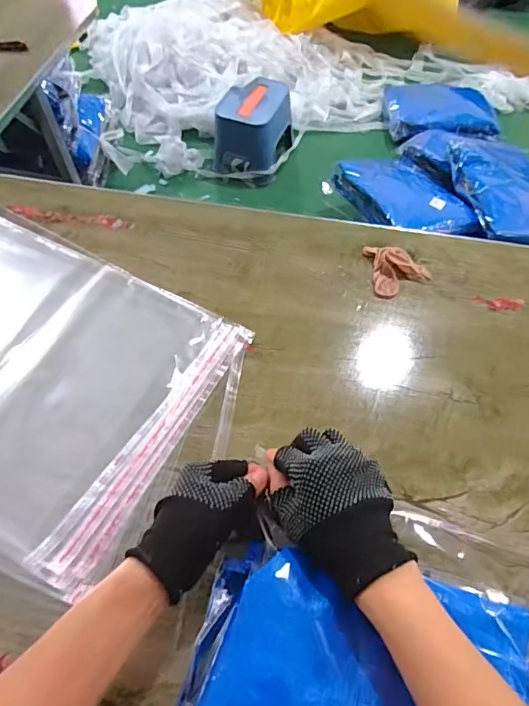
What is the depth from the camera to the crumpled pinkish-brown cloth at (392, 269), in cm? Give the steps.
Opposite edges: (371, 275), (431, 275)
Real size parallel to the image plane ~ 7.5 cm
Size in pixels = 431 - 371 = 60 px
Focal length ~ 480 px
Distance from the camera = focal length * real size / size in pixels = 480 * 7.5 / 60 = 60.0 cm
